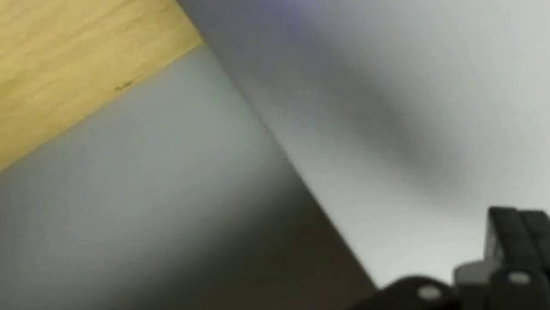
The vector from the surface at (105, 292) to the surface at (247, 186) has a length of 11.9 inches.
The distance from the camera to the surface at (17, 217) is 48.7 inches.
The direct distance between the surface at (491, 278) and the surface at (459, 156) works out to 2.8 inches.
From the viewpoint of this photo, the surface at (459, 156) is 7.4 inches away.
The z-distance from the camera to the surface at (491, 278) is 4.9 inches.
The distance from the camera to the surface at (247, 186) comes out to 42.5 inches.
Along the camera's viewing axis, the surface at (145, 287) is 43.6 inches out.
